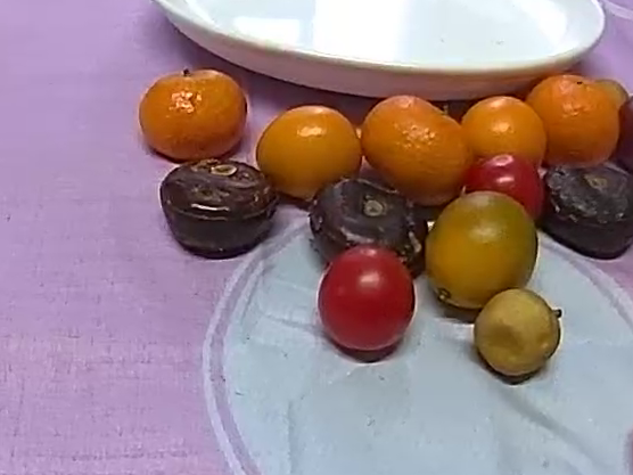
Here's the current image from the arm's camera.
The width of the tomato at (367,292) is 3.0 centimetres.
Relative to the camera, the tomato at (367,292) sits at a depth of 20.5 centimetres.
